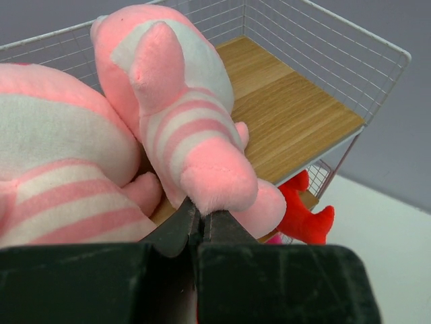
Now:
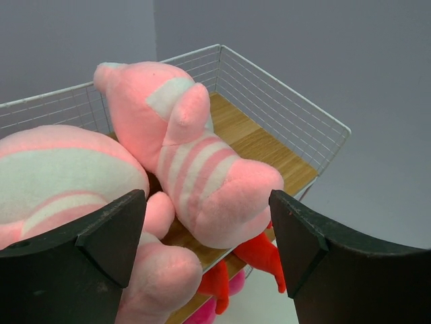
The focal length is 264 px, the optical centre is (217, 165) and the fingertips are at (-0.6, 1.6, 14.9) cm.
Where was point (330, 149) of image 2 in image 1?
[381, 87]
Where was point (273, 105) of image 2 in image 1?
[308, 39]
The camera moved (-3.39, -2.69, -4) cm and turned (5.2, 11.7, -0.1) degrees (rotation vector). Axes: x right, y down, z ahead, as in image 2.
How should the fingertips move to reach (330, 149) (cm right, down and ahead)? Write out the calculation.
Same point in image 1: (381, 87)
Lens distortion: small
With the camera's turn undone = (381, 87) rotated by (-5.2, -11.7, 0.1) degrees = (311, 119)
Shift in y = 119 − 149 = -30 px
Pixels from centre = 119 − 165 = -46 px
Depth = (focal length × move down − pixels from centre × move ahead) ÷ shift = (264 × (-2.69) − (-46) × (-4)) ÷ (-30) = (-710.16 − 184) ÷ (-30) = -894.16 ÷ (-30) = 29.8 cm
Right of the camera = (x − centre x) × depth ÷ focal length = (330 − 217) × 29.8 ÷ 264 = 12.8 cm
Down from the camera = (y − centre y) × depth ÷ focal length = (149 − 165) × 29.8 ÷ 264 = -1.8 cm
From the fingertips = (right, down, depth) − fingertips = (12.8, -1.8, 29.8) − (-0.6, 1.6, 14.9) = (13.4, -3.4, 14.9) cm
If I closed now, would that point be between the fingertips? no
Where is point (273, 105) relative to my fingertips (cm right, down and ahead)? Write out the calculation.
Same point in image 1: (308, 39)
Lens distortion: small
With the camera's turn undone = (308, 39) rotated by (-5.2, -11.7, 0.1) degrees = (249, 72)
Shift in y = 72 − 105 = -33 px
Pixels from centre = 72 − 165 = -93 px
Depth = (focal length × move down − pixels from centre × move ahead) ÷ shift = (264 × (-2.69) − (-93) × (-4)) ÷ (-33) = (-710.16 − 372) ÷ (-33) = -1082.16 ÷ (-33) = 32.8 cm
Right of the camera = (x − centre x) × depth ÷ focal length = (273 − 217) × 32.8 ÷ 264 = 7.0 cm
Down from the camera = (y − centre y) × depth ÷ focal length = (105 − 165) × 32.8 ÷ 264 = -7.5 cm
From the fingertips = (right, down, depth) − fingertips = (7.0, -7.5, 32.8) − (-0.6, 1.6, 14.9) = (7.6, -9.1, 17.9) cm
If I closed now, would that point be between the fingertips? no
